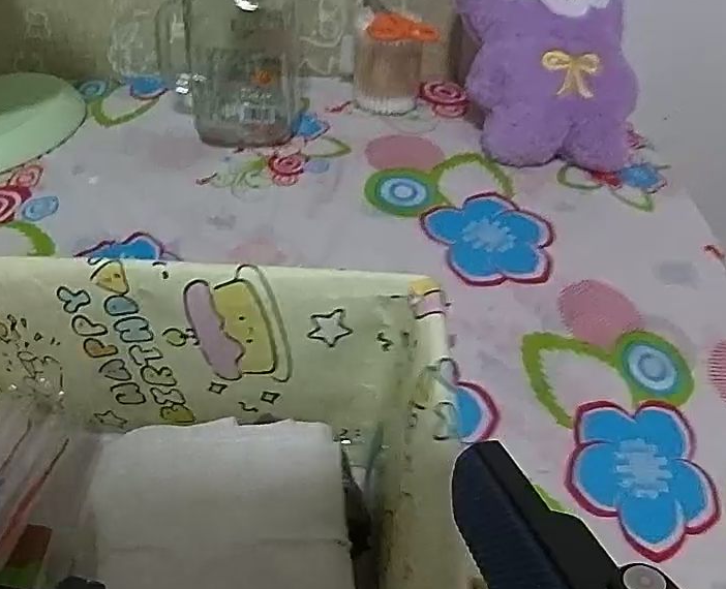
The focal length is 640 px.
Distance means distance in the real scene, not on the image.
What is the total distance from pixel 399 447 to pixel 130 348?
9.9 centimetres

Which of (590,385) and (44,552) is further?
(590,385)

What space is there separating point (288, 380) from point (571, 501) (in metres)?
0.136

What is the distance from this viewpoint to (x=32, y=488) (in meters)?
0.187

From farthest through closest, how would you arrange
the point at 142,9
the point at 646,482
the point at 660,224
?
the point at 142,9
the point at 660,224
the point at 646,482

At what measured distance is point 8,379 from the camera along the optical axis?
8.76 inches

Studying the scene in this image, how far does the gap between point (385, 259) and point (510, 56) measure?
0.620 feet

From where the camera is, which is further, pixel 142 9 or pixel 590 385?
pixel 142 9

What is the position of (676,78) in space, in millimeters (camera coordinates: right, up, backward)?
(327, 208, -563)

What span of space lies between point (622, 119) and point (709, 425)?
250 mm

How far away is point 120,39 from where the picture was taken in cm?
52.8

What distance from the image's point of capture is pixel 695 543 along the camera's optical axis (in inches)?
9.41

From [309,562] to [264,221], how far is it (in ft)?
0.863

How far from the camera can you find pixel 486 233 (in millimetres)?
390

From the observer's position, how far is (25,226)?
37.0 cm

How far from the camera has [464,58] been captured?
1.799 feet

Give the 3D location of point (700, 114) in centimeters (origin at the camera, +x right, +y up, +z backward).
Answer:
(36.6, 18.0, -58.8)

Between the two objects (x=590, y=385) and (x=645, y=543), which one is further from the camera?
(x=590, y=385)

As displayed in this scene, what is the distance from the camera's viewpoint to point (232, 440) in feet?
0.553

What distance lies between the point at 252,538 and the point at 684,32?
1.980 feet

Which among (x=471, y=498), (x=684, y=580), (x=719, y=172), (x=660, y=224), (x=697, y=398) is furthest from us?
(x=719, y=172)

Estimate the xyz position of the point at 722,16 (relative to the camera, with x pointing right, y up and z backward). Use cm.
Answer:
(37.3, 26.2, -51.7)

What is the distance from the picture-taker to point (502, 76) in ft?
1.431
